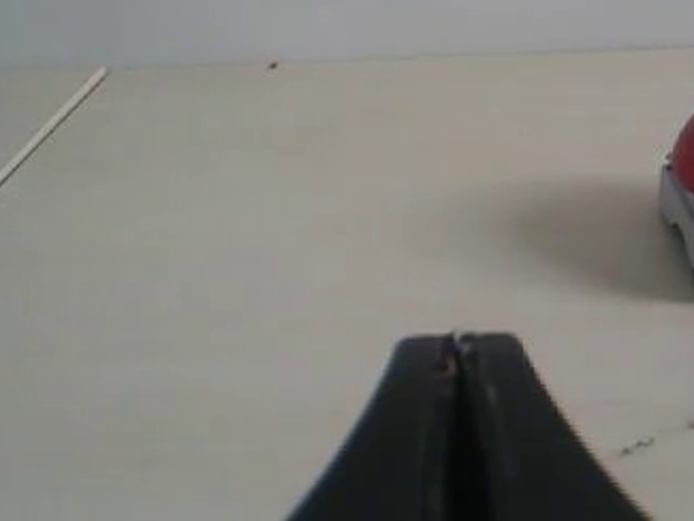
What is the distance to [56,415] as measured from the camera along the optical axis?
0.454 metres

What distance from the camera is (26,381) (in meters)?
0.476

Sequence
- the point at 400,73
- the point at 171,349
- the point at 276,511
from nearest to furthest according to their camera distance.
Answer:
the point at 276,511 < the point at 171,349 < the point at 400,73

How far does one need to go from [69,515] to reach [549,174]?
11.34 inches

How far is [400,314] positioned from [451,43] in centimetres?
28.6

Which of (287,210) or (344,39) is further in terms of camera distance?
(344,39)

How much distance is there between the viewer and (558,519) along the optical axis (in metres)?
0.080

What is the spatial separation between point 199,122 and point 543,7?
0.770ft

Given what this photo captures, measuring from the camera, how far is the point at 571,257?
489mm

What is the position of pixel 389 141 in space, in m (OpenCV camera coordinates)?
(0.025, -0.069, 0.610)

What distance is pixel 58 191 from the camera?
61.7 centimetres

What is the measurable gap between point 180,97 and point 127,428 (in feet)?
1.041

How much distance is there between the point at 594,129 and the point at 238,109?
0.755 ft

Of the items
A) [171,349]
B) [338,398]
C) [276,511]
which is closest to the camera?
[276,511]

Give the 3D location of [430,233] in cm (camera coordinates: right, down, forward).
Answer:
(4.1, -1.3, 52.3)

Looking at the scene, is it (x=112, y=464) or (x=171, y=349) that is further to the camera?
(x=171, y=349)

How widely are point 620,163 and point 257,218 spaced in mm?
196

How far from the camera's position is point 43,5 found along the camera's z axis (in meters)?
0.740

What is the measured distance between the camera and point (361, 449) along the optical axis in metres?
0.092

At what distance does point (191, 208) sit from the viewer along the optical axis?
0.579 metres

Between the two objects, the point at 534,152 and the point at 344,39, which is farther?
the point at 344,39

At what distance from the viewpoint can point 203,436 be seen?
1.409 ft

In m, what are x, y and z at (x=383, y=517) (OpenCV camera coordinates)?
(0.003, 0.019, 0.082)
